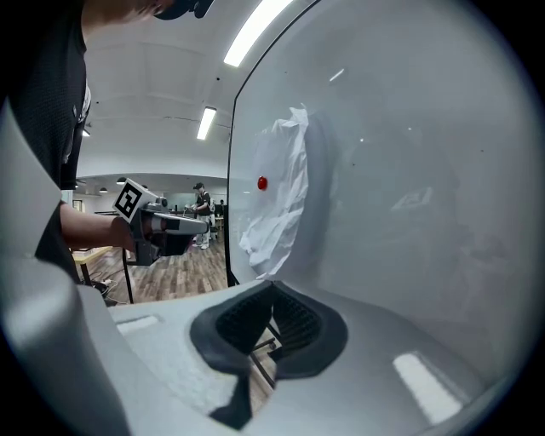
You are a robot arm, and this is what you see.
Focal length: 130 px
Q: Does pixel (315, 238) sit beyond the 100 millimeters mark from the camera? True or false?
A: true
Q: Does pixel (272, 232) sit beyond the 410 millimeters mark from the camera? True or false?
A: false
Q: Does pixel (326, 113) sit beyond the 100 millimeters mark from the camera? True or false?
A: true
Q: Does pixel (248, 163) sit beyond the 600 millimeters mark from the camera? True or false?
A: false
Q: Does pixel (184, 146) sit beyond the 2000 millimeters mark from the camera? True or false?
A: true
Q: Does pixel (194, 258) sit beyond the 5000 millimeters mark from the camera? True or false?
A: false
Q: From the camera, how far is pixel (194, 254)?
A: 2914 millimeters
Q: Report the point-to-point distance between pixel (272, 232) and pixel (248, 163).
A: 251 millimeters
